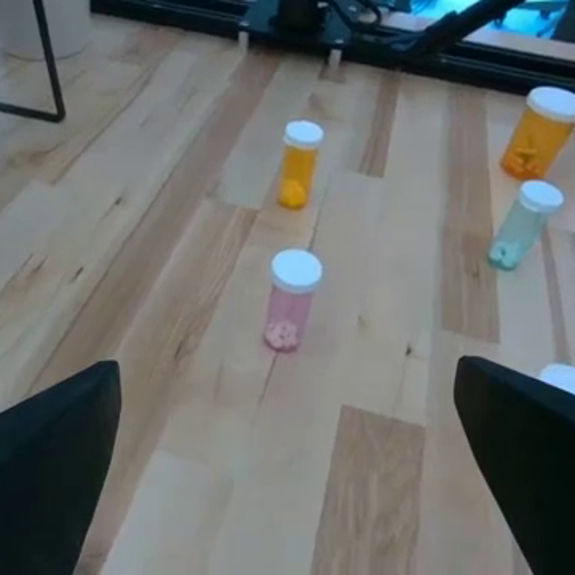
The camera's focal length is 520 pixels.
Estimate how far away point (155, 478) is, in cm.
25.2
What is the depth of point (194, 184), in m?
0.414
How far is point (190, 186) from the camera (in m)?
0.412
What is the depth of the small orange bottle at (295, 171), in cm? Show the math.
Real span ≈ 6.5 cm
Opposite edges: (287, 208), (306, 122)
Apparent span = sqrt((306 - 287)^2 + (208 - 122)^2) = 88 px
Depth = focal length * real span / apparent span = 520 * 6.5 / 88 = 38.4 cm
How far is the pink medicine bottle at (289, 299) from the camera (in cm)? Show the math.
Real span ≈ 2.1 cm
Opposite edges: (271, 298), (311, 302)
Apparent span = sqrt((311 - 271)^2 + (302 - 298)^2) = 40 px
Depth = focal length * real span / apparent span = 520 * 2.1 / 40 = 27.3 cm
